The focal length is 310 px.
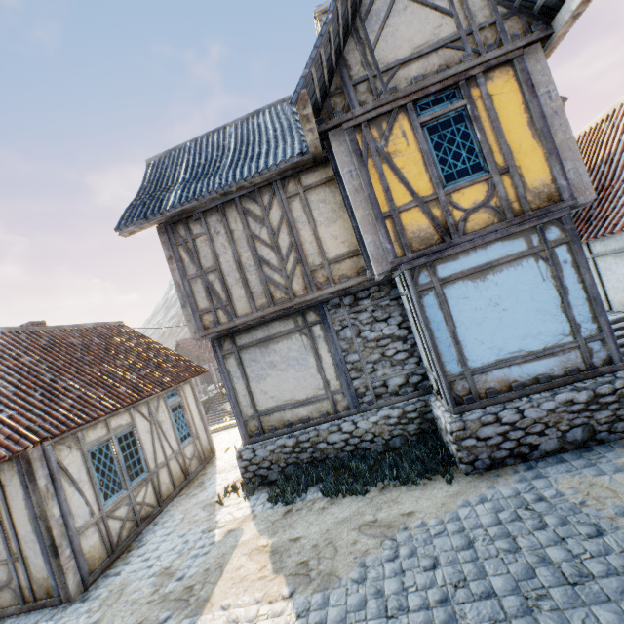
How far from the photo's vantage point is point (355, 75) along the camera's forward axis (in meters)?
6.09

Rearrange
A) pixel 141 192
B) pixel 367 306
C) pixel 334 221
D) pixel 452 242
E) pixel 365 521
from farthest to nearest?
pixel 141 192, pixel 367 306, pixel 334 221, pixel 452 242, pixel 365 521

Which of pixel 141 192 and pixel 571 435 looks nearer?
pixel 571 435

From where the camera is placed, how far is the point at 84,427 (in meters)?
6.94

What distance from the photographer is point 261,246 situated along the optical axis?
290 inches

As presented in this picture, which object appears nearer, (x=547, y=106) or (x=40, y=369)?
(x=547, y=106)

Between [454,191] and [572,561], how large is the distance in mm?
5607

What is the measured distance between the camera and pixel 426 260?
5863 millimetres

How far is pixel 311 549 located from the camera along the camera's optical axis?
5082mm

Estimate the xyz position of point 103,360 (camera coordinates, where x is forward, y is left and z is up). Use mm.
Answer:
(9656, 6443, -1494)

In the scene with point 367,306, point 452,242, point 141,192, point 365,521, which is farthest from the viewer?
point 141,192

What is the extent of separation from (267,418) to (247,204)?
536 cm

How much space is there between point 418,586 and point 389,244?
5.19m

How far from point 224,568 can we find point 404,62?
966 cm

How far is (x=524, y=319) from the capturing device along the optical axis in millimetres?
5680

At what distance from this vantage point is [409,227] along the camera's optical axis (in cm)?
603

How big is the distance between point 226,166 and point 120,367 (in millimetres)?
6882

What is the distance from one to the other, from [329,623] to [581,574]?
2.88 m

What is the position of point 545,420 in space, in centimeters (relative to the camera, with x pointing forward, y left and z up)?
(540, -404, -188)

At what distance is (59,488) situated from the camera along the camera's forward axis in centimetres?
608

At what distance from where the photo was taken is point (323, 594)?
4.18 metres

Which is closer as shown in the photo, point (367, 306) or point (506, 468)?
point (506, 468)

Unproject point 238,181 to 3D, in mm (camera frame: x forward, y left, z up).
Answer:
(6883, 1624, 2871)
